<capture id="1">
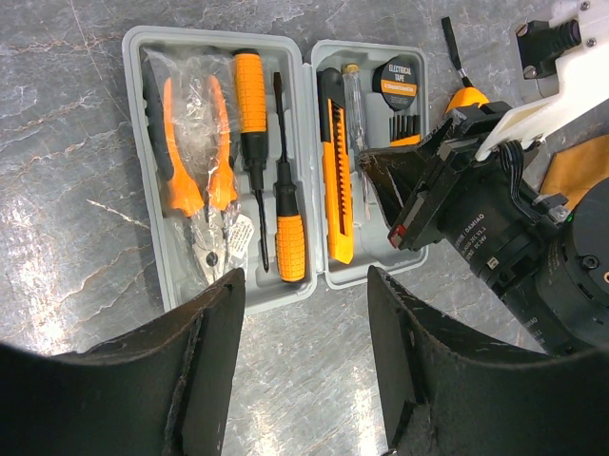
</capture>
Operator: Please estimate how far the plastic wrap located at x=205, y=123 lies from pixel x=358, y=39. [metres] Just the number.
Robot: 0.165
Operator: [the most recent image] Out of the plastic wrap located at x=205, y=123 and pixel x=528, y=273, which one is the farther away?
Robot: plastic wrap located at x=205, y=123
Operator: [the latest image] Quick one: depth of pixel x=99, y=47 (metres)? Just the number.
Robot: 0.232
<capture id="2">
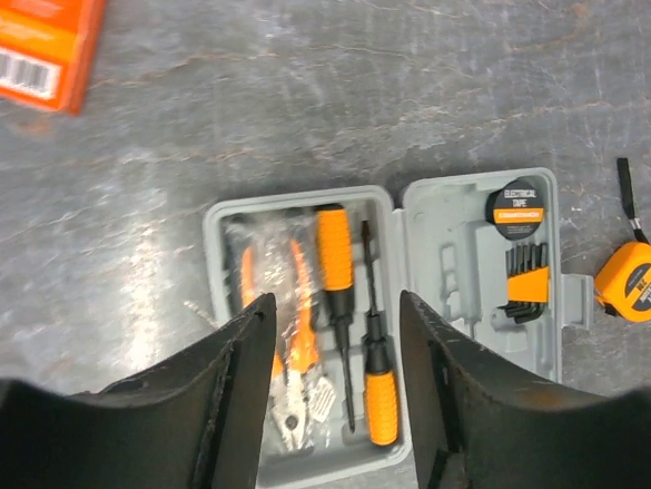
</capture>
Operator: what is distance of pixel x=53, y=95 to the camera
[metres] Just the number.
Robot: 0.242
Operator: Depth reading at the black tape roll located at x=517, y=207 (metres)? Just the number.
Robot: 0.313
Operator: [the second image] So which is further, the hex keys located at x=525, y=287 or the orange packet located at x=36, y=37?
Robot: hex keys
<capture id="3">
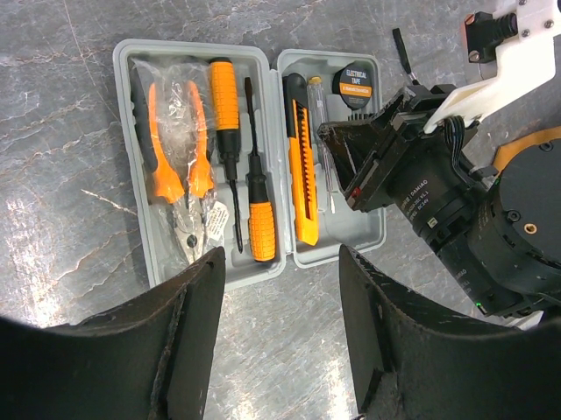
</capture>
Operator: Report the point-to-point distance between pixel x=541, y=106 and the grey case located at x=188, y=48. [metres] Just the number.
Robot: 0.586
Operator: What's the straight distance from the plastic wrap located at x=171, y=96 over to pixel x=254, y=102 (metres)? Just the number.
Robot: 0.073
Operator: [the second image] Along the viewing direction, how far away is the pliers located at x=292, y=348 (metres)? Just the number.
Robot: 0.286
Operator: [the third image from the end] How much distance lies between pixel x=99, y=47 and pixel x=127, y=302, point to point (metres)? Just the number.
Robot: 0.170
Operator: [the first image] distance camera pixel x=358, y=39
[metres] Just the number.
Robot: 0.323
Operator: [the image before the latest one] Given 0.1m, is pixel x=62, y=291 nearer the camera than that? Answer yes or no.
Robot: No
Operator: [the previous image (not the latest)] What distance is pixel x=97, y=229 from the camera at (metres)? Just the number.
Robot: 0.276
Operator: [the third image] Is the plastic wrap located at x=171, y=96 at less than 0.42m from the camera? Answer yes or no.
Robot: Yes
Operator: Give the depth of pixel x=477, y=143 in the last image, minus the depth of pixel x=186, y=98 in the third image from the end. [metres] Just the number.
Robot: 0.248
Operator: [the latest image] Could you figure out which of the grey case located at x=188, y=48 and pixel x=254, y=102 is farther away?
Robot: pixel x=254, y=102
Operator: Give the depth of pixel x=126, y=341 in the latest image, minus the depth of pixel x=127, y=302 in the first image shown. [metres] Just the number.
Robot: -0.206
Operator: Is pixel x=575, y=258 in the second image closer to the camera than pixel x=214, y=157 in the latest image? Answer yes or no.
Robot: No
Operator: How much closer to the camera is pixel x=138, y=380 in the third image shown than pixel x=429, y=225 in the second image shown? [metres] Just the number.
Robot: 0.253
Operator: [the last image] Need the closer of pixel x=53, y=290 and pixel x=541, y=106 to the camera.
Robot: pixel x=53, y=290
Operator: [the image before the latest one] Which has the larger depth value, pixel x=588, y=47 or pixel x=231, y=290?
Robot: pixel x=588, y=47
